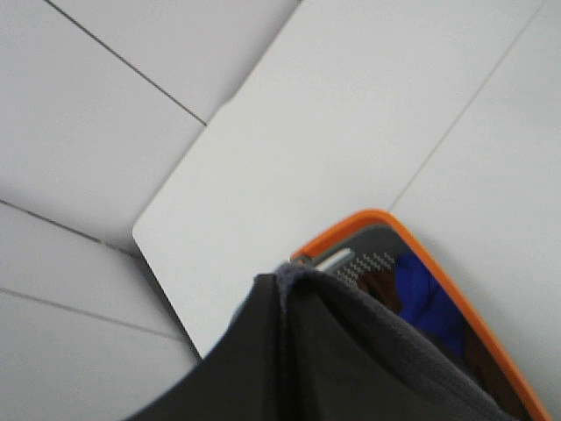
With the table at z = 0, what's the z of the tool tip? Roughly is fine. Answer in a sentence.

The drop is 502 mm.

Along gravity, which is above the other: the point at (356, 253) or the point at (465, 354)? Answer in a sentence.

The point at (356, 253) is higher.

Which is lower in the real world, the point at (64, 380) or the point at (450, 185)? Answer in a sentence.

The point at (450, 185) is lower.

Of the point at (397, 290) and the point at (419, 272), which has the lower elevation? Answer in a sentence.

The point at (397, 290) is lower.

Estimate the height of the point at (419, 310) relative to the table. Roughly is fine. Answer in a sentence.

It's 80 mm up.

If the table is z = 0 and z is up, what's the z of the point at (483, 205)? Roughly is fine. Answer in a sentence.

It's 0 mm up.

